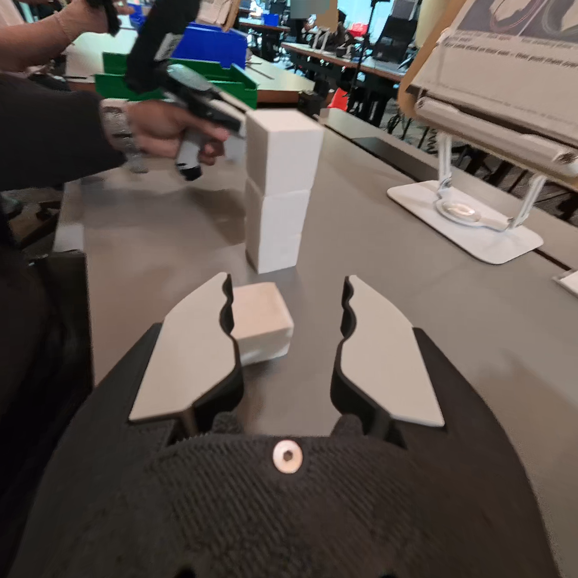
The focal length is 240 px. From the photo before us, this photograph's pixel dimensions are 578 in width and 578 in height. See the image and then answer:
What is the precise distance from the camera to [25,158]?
284mm

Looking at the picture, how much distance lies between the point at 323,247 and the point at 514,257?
28.7 cm

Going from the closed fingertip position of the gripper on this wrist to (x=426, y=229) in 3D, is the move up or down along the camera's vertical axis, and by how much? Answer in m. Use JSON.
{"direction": "up", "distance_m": 0.089}

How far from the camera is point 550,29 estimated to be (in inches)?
10.01

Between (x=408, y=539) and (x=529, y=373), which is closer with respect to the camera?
(x=408, y=539)

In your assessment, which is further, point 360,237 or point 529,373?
point 360,237

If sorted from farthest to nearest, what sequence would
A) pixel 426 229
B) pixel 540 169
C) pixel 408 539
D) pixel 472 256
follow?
pixel 426 229, pixel 472 256, pixel 540 169, pixel 408 539

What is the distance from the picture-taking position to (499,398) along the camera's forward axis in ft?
0.70

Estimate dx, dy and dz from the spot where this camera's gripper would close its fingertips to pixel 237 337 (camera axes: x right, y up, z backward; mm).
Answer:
(-36, -41, -25)

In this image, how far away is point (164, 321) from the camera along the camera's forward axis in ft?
0.30

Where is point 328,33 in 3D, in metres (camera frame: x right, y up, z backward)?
(0.354, 2.281, -2.166)

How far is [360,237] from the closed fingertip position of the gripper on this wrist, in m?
0.24

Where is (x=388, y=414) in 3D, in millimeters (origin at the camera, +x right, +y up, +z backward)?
(26, -32, -63)

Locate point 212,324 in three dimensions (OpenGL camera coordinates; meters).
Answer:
(-0.029, -0.013, -0.091)

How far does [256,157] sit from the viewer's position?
202 millimetres

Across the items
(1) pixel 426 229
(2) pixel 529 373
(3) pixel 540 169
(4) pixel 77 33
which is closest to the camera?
(2) pixel 529 373

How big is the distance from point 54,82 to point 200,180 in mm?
597

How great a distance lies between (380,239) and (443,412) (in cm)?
32.6

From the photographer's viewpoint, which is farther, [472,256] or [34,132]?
[472,256]

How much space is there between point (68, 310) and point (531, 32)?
2.005 ft

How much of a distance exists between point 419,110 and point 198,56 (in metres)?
0.70

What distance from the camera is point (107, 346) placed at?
0.675ft

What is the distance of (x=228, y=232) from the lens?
326 mm

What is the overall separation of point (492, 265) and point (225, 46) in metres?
0.89

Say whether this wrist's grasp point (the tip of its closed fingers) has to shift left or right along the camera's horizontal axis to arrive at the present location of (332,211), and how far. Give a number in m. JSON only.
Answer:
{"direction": "right", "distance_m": 0.071}

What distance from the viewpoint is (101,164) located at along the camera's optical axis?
1.055ft

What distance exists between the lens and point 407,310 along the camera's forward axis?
0.27m
